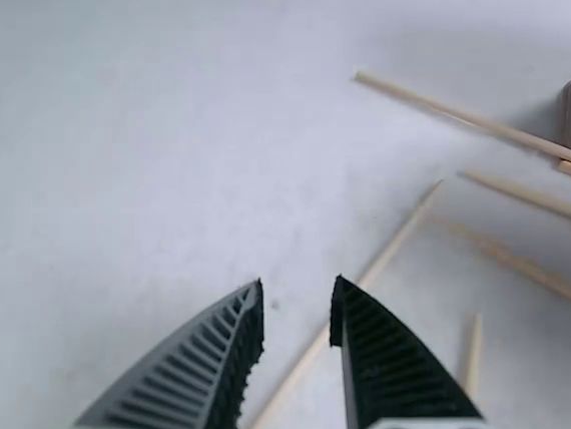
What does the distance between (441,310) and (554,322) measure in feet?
0.150

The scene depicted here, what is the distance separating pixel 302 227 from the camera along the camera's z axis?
23.6 centimetres

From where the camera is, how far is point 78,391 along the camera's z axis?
20.6cm

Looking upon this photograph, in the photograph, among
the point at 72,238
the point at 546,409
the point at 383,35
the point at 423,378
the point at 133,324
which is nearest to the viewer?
the point at 423,378

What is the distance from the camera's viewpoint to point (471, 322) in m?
0.197

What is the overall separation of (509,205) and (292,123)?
0.131 metres

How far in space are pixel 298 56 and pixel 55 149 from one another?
6.86 inches

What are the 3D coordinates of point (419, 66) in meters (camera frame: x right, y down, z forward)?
(0.087, -0.096, 0.292)

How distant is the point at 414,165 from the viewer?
0.813 ft

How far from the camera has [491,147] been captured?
24.7 centimetres

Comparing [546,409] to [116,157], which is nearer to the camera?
[546,409]

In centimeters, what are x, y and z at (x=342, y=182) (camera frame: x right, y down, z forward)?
(3.1, -1.7, 24.8)

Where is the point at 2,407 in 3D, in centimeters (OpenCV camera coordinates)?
(-12.8, 8.7, 20.7)

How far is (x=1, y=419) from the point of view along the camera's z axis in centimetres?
20.4

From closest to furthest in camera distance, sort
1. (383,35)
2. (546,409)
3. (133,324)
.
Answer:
(546,409) → (133,324) → (383,35)

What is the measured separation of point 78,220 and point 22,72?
0.170 metres

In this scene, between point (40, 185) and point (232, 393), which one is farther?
point (40, 185)

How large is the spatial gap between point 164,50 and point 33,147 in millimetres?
118

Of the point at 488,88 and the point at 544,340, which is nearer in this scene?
the point at 544,340

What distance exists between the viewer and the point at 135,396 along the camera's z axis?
0.280ft

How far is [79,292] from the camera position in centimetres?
23.4

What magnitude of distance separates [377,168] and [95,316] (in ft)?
0.541

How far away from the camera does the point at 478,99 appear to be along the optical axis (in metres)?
0.269
